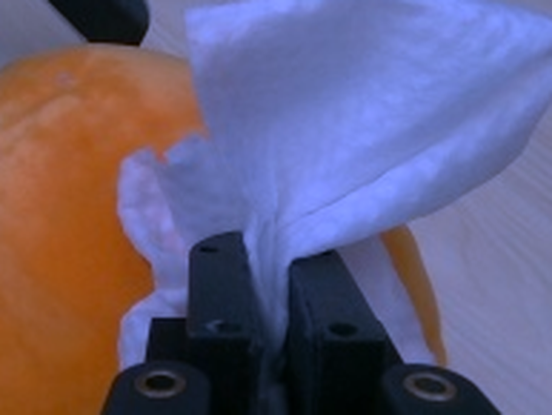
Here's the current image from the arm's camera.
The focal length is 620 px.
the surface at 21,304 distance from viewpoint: 10.0 centimetres
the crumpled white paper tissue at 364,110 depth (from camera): 10.4 centimetres
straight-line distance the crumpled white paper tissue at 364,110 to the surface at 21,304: 6.5 centimetres
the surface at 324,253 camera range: 9.8 centimetres
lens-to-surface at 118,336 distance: 9.7 centimetres
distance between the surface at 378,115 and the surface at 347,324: 4.0 centimetres
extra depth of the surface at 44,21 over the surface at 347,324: 22.5 centimetres
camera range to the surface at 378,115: 10.4 centimetres
